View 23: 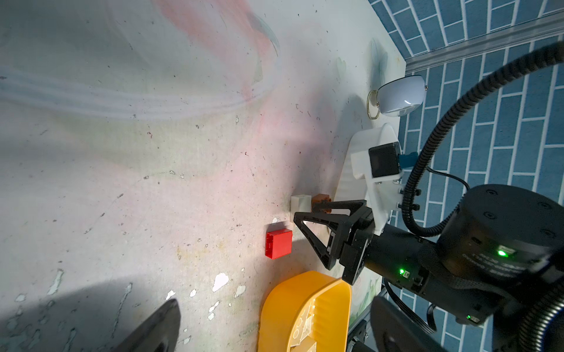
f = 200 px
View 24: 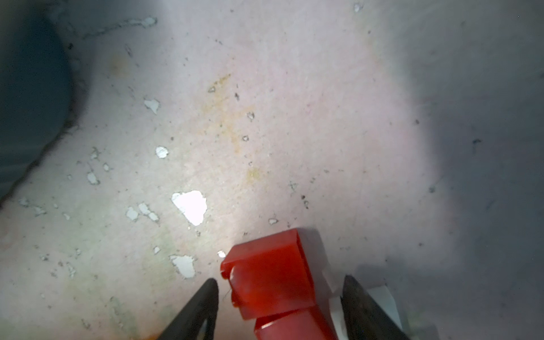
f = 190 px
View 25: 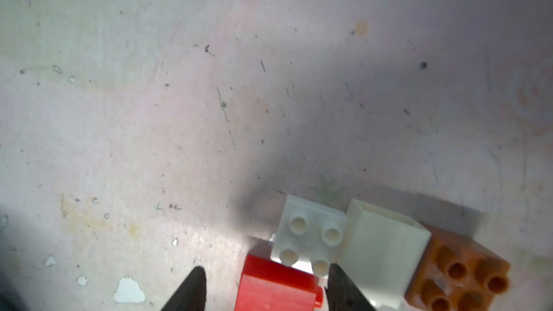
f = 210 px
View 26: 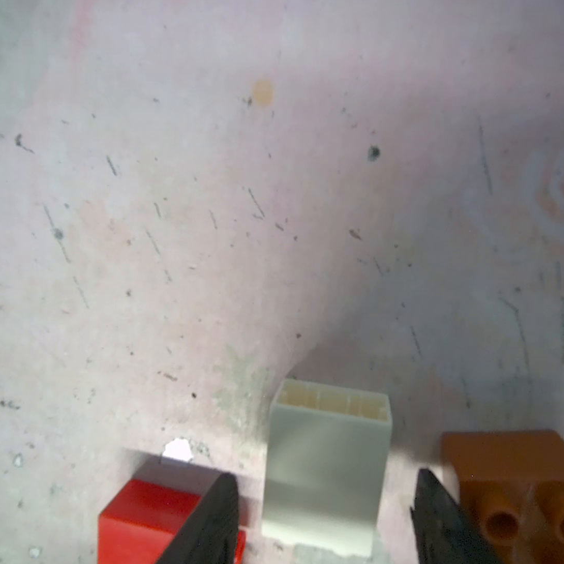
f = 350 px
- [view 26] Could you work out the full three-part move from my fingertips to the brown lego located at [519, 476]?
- Move the gripper 5.0 centimeters right, 1.1 centimeters up and 0.5 centimeters back.
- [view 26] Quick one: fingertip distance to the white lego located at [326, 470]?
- My estimate: 0.6 centimeters.
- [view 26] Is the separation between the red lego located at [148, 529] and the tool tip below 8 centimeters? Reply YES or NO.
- YES
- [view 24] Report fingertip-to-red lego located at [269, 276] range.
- About 0.8 centimeters straight-line.
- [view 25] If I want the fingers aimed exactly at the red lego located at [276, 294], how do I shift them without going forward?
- You'd go 0.8 centimeters right and 1.9 centimeters down.
